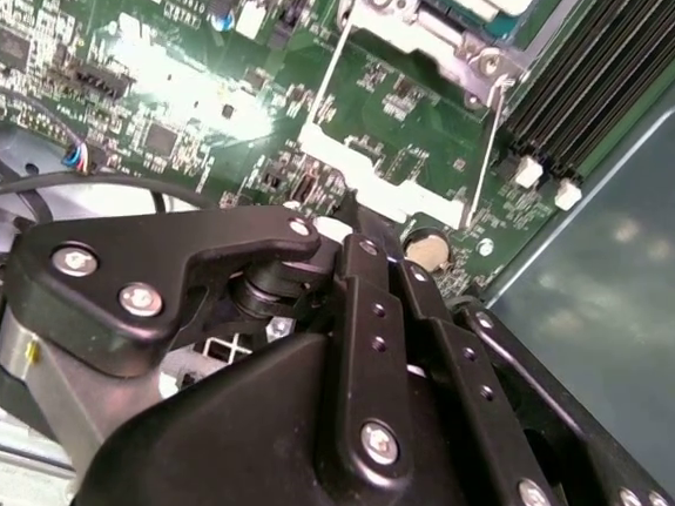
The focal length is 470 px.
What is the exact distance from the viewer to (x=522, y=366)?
107 mm

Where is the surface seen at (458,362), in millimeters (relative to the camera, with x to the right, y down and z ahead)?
(23, 21, 89)

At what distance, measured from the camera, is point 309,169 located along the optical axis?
0.626 ft

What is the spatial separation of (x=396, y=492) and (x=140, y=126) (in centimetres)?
16.9

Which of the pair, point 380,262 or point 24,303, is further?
point 380,262

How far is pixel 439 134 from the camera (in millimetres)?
186

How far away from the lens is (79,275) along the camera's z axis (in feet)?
0.222

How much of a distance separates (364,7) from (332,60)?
0.020 meters

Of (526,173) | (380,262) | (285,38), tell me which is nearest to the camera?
(380,262)

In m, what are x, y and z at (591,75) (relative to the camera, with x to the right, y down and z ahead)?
(0.094, -0.066, 0.172)

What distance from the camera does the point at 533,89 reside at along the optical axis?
176mm

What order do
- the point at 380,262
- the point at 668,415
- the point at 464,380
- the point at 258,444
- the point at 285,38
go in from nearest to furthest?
the point at 258,444 → the point at 464,380 → the point at 380,262 → the point at 285,38 → the point at 668,415

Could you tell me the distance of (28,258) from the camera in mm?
66

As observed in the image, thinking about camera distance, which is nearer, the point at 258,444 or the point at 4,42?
the point at 258,444

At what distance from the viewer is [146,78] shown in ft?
0.561

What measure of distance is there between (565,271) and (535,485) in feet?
0.469

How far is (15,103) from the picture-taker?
174 millimetres

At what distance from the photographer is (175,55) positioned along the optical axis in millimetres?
167

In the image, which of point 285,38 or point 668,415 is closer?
point 285,38

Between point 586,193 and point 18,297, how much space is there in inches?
7.94

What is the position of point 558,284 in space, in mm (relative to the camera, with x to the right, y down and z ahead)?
(91, 13, 194)

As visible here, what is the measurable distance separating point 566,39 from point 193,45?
13.4 centimetres
